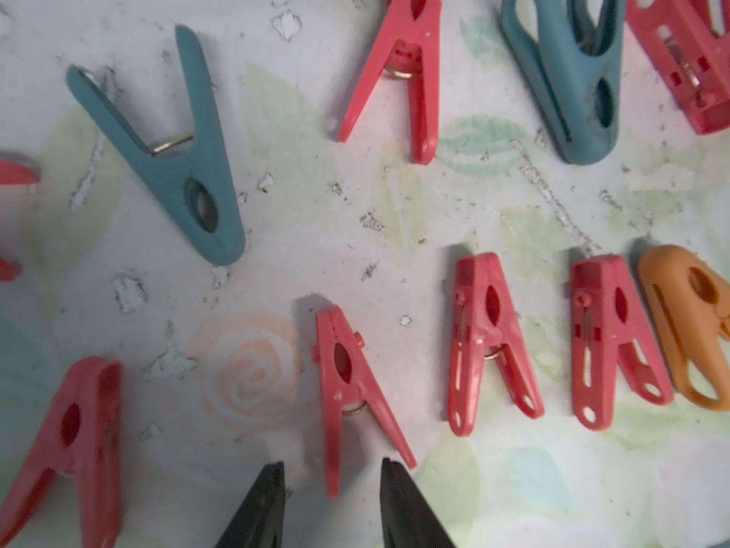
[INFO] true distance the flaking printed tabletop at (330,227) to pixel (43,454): 9.8 cm.
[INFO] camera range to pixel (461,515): 11.0 cm.
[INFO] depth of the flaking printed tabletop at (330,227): 9.9 cm.
